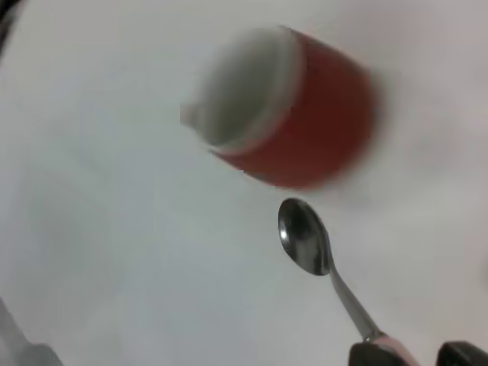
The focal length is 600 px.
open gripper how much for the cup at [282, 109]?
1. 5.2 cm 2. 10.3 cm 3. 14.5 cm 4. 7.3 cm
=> 2
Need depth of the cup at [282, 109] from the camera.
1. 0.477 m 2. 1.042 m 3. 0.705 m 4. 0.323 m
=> 4
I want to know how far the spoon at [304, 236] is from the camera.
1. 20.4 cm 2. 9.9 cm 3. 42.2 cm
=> 1
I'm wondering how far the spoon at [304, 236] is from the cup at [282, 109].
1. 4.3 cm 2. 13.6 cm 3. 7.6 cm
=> 2
